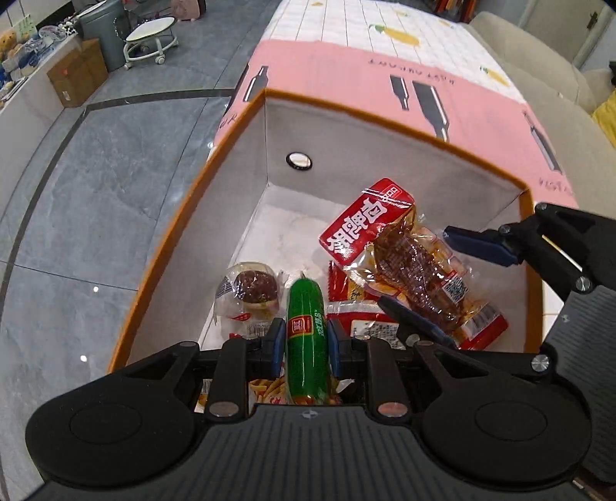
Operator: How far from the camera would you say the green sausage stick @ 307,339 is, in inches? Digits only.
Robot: 5.4
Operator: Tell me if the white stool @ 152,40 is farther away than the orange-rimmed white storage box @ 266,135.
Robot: Yep
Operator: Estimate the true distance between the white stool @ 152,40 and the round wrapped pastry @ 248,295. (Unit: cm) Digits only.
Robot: 147.1
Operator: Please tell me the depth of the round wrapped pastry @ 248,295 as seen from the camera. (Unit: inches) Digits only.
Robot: 7.4
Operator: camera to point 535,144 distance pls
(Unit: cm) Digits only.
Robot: 37.9
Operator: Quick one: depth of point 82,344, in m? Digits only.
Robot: 0.556
